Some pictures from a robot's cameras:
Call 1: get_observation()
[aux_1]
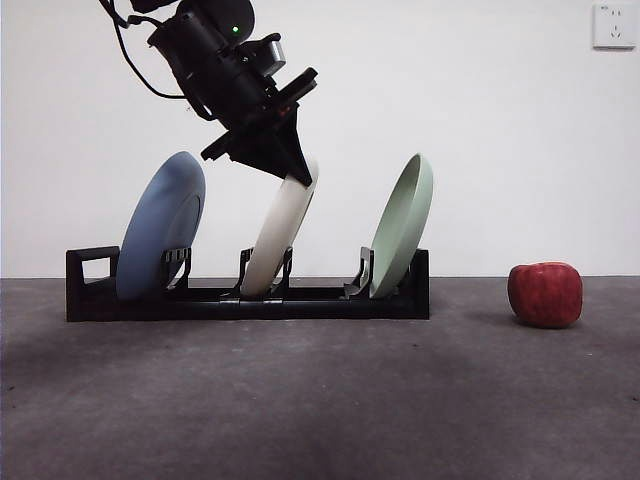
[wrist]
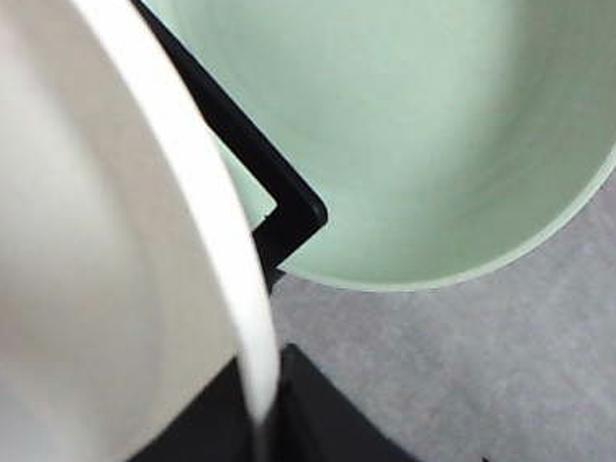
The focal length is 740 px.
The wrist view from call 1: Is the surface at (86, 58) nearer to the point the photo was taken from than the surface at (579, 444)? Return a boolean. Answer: True
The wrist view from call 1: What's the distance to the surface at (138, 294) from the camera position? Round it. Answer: Roughly 0.13m.
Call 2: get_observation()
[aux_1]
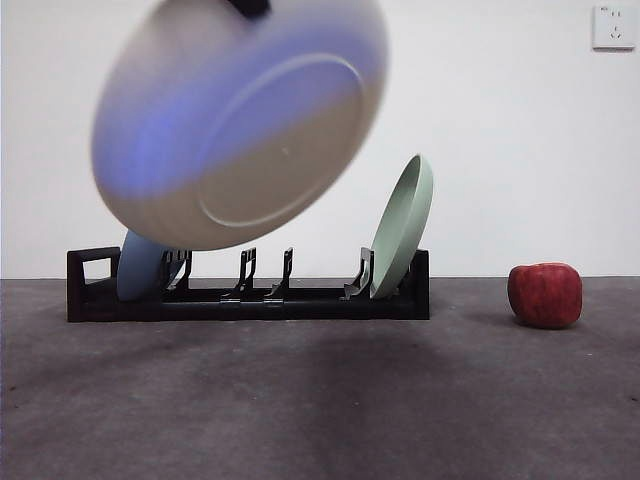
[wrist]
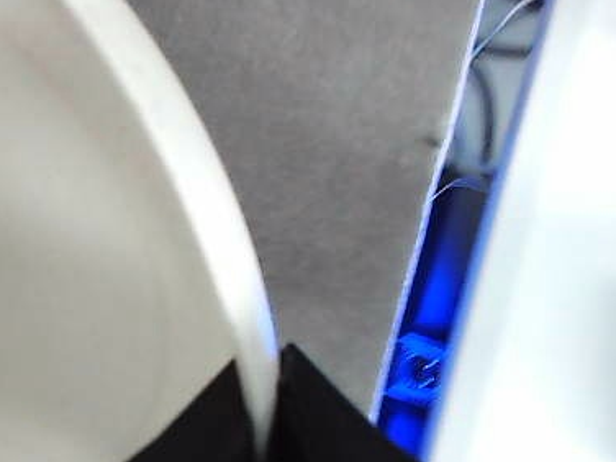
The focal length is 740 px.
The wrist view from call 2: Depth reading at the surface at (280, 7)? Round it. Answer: Roughly 0.35m.
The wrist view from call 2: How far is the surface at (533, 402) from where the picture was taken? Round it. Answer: Roughly 0.32m.
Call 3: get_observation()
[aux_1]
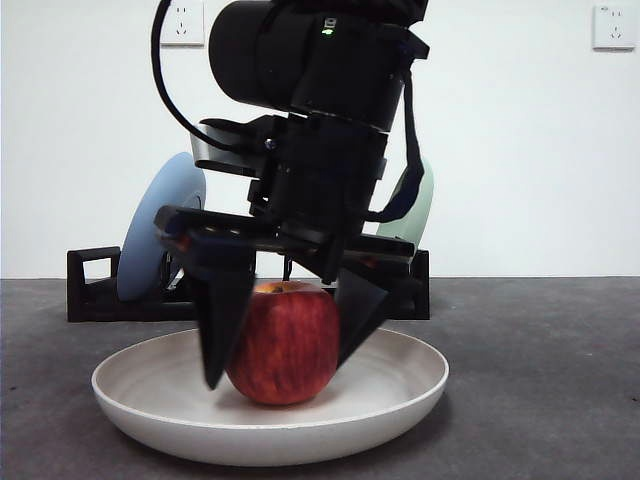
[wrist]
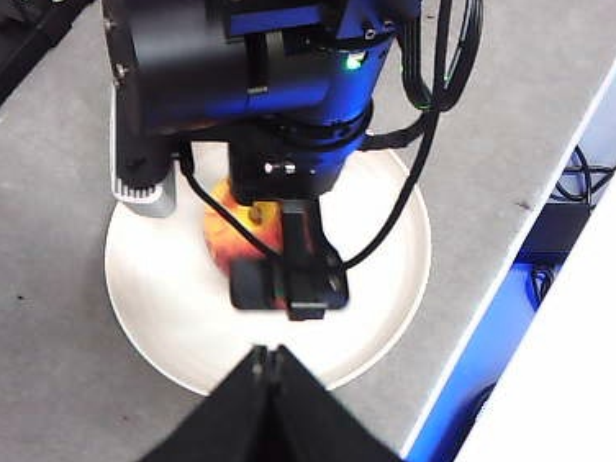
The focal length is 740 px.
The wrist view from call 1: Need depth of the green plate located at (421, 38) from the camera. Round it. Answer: Roughly 0.22m.
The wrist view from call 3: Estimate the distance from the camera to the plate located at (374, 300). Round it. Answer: Roughly 0.45m.
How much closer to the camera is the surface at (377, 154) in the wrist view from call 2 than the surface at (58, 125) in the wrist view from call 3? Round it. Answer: 0.20m.
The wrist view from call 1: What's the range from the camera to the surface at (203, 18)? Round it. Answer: Roughly 0.25m.
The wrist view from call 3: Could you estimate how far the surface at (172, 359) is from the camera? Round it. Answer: Roughly 0.44m.
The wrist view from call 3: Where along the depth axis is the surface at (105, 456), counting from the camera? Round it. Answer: Roughly 0.43m.
